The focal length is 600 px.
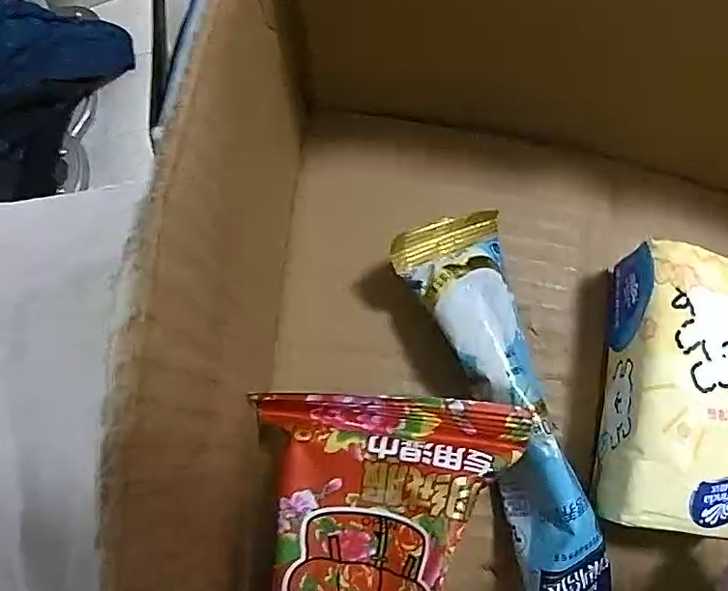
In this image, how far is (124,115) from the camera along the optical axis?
23.52 inches

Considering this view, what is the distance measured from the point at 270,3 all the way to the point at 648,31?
110mm

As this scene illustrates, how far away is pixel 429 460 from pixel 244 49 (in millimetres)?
124

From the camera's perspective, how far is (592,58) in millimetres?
175

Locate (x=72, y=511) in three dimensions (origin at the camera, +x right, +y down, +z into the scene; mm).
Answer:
(-111, 77, 195)

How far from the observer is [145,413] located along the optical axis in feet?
0.346

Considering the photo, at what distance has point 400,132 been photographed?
0.743 ft

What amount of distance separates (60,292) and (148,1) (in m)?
0.592

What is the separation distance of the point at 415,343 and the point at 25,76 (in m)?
0.576

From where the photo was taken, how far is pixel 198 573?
0.131 meters

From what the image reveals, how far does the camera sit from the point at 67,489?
0.646ft

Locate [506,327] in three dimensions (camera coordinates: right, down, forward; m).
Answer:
(0.045, 0.009, 0.186)

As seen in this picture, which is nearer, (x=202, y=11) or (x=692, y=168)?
(x=202, y=11)

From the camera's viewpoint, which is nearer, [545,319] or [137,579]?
[137,579]

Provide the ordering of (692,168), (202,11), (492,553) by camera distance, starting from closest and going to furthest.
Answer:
(202,11)
(492,553)
(692,168)

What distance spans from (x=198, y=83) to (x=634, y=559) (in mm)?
205

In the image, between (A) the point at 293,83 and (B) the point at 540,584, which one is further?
(A) the point at 293,83

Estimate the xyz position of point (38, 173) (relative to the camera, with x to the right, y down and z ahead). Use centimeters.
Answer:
(-33.2, -14.8, 55.2)

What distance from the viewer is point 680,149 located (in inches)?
8.17

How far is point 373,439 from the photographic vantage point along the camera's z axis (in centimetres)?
16.8

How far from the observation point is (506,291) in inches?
7.53

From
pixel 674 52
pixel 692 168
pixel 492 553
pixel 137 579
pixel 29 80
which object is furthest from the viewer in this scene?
pixel 29 80

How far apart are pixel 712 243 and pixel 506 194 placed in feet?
0.300
